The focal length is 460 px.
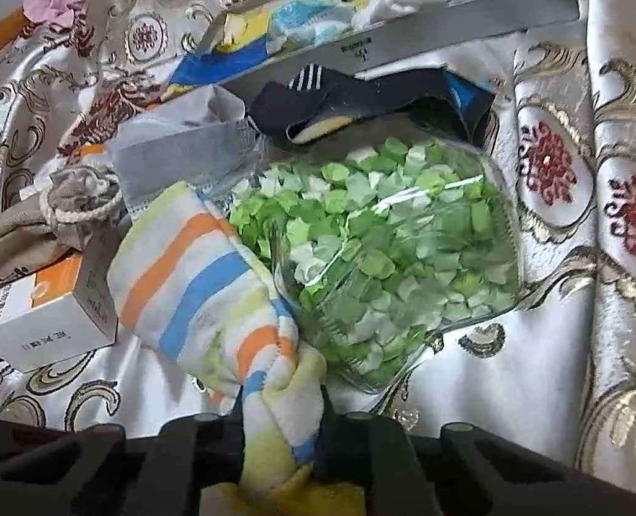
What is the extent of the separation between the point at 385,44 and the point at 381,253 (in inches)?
8.57

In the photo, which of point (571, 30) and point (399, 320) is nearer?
point (399, 320)

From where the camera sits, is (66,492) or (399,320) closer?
(66,492)

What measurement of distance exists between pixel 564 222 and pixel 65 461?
0.196 metres

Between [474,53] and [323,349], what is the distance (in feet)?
0.814

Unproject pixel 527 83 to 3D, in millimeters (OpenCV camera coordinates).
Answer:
(121, -101, 232)

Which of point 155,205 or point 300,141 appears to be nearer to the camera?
point 155,205

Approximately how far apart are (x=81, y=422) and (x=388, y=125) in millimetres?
208

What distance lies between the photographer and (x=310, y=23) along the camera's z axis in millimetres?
367

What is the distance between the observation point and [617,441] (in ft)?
0.343

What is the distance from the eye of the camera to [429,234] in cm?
16.2

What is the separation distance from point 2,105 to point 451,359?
20.80 inches

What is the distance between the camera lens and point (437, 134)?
0.557 ft

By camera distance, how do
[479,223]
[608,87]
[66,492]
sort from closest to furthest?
[66,492] < [479,223] < [608,87]

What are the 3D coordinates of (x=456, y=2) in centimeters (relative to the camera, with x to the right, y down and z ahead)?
(10.2, -18.3, 28.3)

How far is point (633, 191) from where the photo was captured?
0.488 ft

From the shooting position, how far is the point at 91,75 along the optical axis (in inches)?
21.87

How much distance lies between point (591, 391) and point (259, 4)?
553 millimetres

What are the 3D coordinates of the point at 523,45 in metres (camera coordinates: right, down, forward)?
(0.143, -0.148, 0.271)

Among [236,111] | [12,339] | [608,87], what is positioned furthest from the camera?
[236,111]

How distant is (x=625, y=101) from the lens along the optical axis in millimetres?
178

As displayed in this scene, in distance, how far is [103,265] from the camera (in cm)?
25.4

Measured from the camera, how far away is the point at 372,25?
30.6cm
